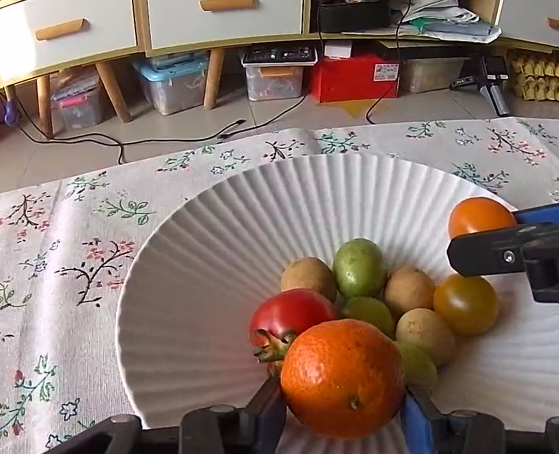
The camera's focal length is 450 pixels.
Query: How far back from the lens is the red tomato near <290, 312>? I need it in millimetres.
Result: About 171 millimetres
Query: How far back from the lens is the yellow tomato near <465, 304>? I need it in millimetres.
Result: About 182 millimetres
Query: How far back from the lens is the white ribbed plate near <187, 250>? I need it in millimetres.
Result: About 214 millimetres
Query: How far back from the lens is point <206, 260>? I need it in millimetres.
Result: About 215 millimetres
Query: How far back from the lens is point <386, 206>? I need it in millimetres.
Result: About 248 millimetres
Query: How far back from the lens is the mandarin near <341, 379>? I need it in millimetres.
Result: About 125 millimetres
